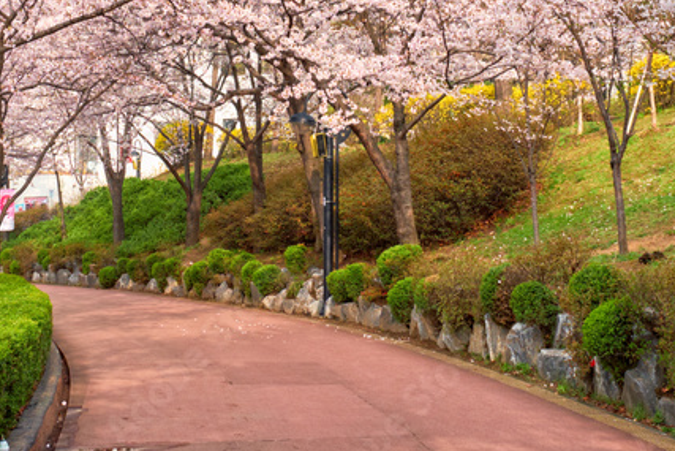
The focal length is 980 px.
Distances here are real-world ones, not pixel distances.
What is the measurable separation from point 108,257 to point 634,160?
49.9 feet

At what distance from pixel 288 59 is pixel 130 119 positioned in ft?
27.7

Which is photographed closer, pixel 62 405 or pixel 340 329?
pixel 62 405

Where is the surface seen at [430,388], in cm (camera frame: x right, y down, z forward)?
(94, 166, 1034)

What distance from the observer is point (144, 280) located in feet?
81.7

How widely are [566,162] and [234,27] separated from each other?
7.68m

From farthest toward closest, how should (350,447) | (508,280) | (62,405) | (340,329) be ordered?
(340,329) → (508,280) → (62,405) → (350,447)

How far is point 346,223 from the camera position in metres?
19.2

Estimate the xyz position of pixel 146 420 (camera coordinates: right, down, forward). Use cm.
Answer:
(-177, 178, 913)

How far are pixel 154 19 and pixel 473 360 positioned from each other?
944 cm

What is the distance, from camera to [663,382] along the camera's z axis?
8644 millimetres

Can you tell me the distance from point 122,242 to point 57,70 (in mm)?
11421

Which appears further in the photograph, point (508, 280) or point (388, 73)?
point (388, 73)

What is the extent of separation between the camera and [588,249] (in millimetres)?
13701

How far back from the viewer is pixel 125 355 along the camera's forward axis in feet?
43.8

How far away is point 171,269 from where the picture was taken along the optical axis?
23474 millimetres

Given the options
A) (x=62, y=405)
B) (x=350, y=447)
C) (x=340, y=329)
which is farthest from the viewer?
(x=340, y=329)

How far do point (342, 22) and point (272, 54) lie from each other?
2.80 meters

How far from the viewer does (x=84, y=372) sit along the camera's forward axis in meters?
12.1

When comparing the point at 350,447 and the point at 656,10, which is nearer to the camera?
the point at 350,447

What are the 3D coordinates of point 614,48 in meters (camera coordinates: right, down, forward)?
(3.99, -2.58, 14.30)

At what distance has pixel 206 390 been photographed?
10538 millimetres

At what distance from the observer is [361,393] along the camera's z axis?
1014 cm
